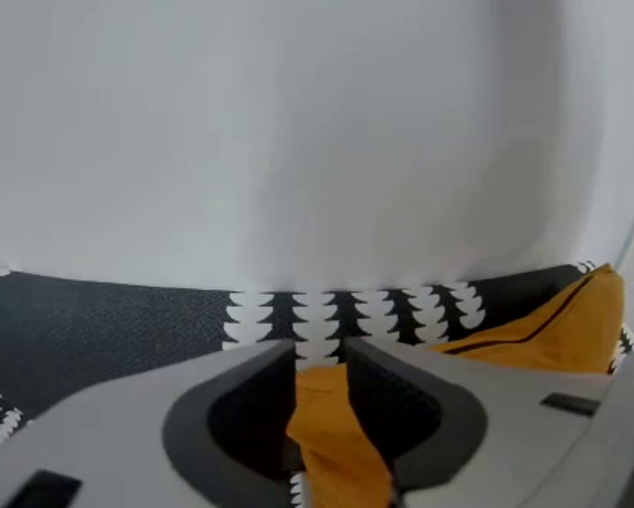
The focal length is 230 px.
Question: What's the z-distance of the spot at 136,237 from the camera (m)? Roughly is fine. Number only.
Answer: 0.18

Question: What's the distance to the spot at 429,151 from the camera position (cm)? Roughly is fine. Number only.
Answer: 19

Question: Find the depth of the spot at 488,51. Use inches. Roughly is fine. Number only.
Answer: 6

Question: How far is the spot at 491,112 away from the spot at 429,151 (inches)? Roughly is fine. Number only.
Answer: 3

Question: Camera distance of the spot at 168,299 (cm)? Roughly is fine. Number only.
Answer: 20

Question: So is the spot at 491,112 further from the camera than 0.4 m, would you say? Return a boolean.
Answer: false

